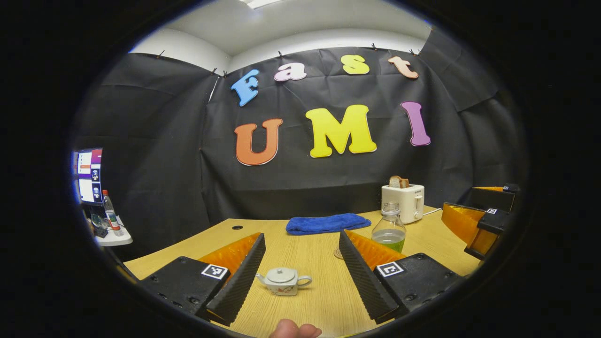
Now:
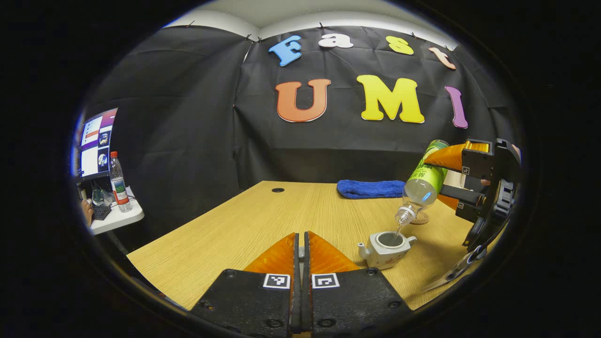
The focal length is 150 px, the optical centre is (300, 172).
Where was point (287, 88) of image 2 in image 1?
[244, 131]
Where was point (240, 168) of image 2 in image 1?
[209, 208]
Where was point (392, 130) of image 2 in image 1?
[342, 164]
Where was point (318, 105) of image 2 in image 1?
[270, 147]
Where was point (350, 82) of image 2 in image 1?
[300, 119]
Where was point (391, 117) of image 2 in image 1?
[340, 151]
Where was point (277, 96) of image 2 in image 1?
[236, 139]
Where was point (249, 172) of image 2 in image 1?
[218, 211]
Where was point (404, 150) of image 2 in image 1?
[354, 183]
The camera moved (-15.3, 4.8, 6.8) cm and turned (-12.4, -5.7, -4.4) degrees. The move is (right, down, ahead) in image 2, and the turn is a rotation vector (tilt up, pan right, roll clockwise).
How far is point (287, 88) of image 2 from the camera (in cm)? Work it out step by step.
Match in image 1: (244, 131)
Lens distortion: too large to triangulate
Depth by eye ≈ 70.5 cm
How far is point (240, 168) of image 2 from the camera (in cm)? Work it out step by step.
Match in image 1: (209, 208)
Lens distortion: too large to triangulate
Depth by eye ≈ 81.2 cm
